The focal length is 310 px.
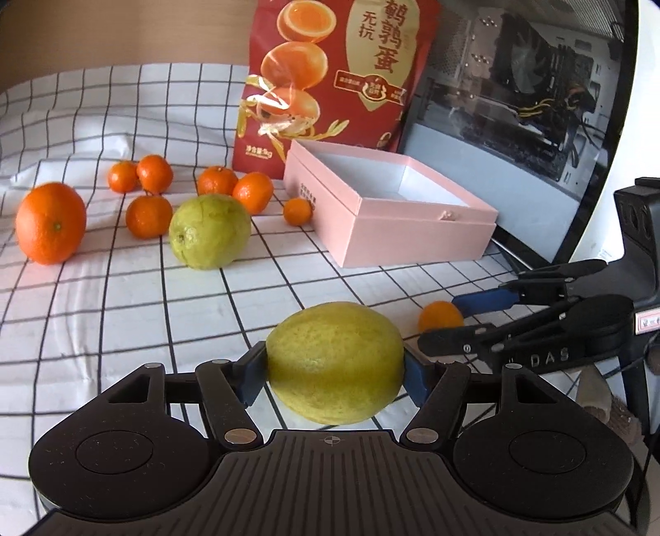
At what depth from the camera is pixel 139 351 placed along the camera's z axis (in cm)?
15.5

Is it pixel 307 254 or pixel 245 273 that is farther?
pixel 307 254

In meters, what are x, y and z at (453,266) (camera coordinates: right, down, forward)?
(0.137, -0.006, 0.327)

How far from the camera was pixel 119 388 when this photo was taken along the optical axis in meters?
0.067

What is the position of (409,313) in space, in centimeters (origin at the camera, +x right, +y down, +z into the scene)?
(6.4, 3.4, 24.2)

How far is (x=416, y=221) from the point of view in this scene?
0.270 m

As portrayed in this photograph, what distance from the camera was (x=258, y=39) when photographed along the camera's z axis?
31.9 centimetres

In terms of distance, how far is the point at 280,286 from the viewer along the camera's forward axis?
0.236 m

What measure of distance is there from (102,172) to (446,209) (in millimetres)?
407

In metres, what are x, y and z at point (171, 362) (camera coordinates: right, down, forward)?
(-0.092, 0.053, 0.157)

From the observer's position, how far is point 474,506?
0.121 ft

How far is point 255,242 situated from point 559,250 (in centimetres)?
33.4

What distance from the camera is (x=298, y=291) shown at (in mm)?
236

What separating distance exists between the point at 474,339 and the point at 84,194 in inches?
17.06

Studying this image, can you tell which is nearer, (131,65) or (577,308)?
(577,308)

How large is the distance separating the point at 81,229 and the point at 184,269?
0.100m

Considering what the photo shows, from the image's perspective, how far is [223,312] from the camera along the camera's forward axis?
0.656ft

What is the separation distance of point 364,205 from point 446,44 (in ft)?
1.336

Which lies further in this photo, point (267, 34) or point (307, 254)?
point (267, 34)

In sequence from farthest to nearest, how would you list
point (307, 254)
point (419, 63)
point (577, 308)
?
point (419, 63) → point (307, 254) → point (577, 308)

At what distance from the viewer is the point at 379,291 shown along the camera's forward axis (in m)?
0.258

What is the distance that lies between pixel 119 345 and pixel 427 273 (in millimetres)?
273

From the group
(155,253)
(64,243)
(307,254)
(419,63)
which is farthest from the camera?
(419,63)
